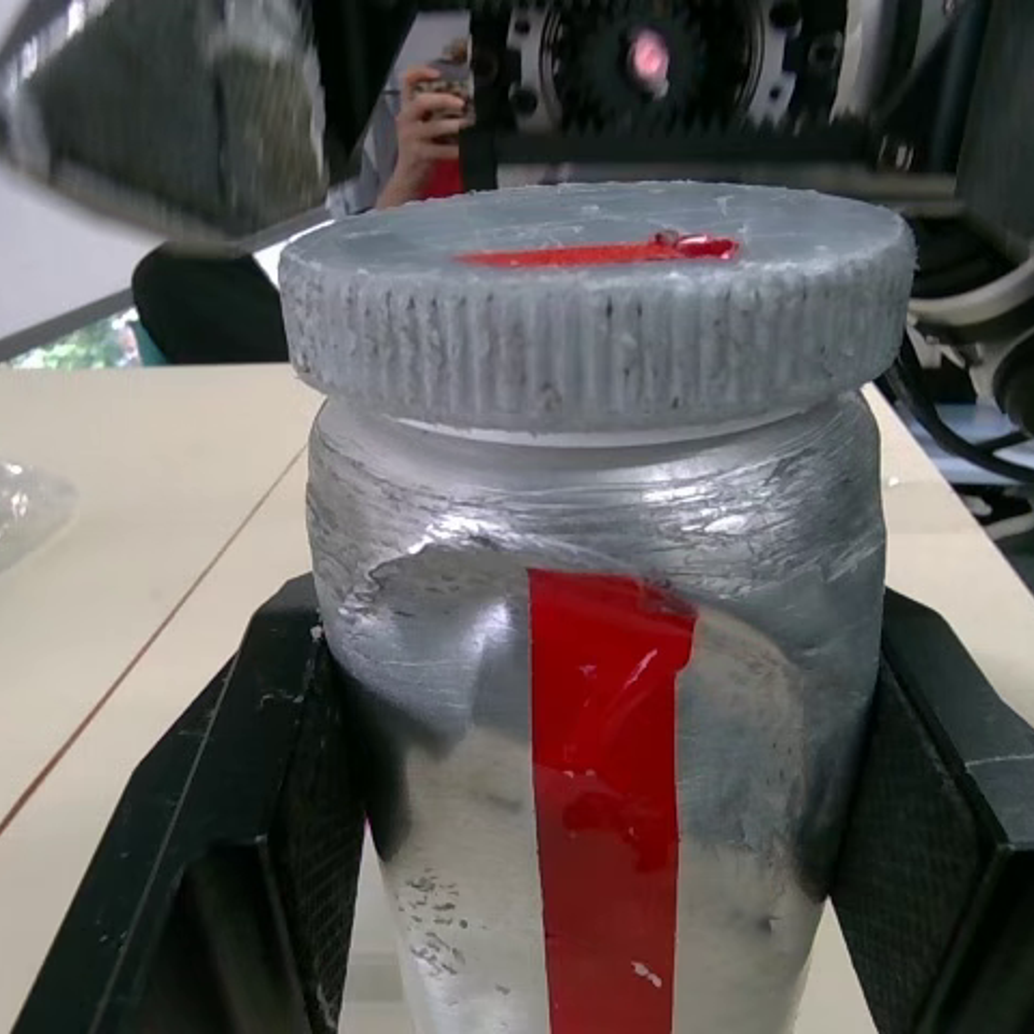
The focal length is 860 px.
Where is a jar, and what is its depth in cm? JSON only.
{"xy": [593, 733], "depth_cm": 6.2}
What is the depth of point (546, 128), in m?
0.121
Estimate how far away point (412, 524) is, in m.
0.062
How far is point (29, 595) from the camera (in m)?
0.385
